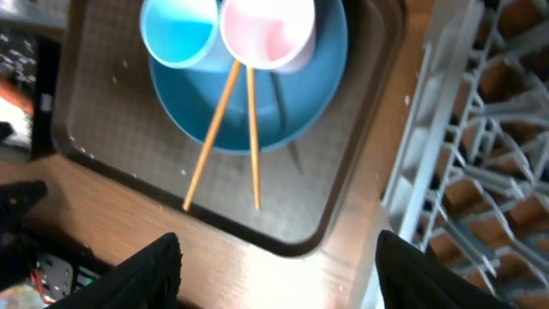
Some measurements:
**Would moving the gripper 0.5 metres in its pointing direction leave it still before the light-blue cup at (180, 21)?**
No

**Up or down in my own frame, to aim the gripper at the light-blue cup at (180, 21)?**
Up

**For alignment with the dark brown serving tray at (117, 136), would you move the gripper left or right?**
Left

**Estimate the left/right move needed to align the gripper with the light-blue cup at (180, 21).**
Left: 9.0 centimetres

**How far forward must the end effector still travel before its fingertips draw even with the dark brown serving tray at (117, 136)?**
About 27.7 centimetres

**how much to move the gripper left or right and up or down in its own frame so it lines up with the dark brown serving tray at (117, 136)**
Left: 21.2 centimetres, then down: 6.3 centimetres

